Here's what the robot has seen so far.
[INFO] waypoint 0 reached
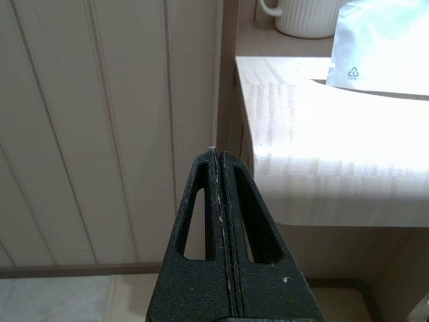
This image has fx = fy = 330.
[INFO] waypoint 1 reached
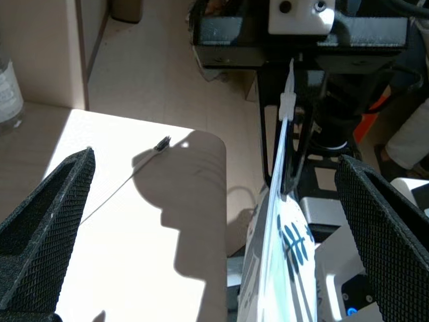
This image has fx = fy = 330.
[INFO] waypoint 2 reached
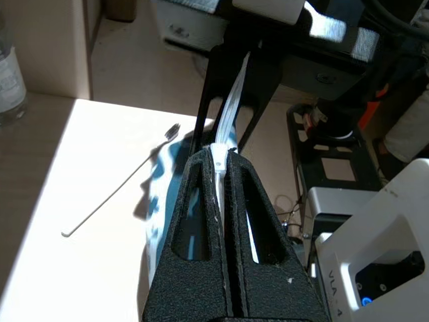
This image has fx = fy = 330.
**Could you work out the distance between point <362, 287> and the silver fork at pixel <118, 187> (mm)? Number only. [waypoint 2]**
383

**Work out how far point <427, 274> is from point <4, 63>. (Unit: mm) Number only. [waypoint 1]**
378

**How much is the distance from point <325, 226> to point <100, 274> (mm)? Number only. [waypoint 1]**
385

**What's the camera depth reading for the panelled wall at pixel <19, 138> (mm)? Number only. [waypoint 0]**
587

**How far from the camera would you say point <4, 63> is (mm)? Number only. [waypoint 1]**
318

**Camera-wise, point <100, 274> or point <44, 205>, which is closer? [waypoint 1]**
point <44, 205>

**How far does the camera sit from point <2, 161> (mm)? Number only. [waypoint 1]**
342

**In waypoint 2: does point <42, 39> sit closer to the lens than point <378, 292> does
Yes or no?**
Yes.

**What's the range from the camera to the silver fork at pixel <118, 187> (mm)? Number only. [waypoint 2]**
333

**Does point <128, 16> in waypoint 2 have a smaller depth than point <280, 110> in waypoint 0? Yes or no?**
No.

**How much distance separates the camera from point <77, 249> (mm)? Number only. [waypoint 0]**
802

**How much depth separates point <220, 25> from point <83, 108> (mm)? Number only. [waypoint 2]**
192

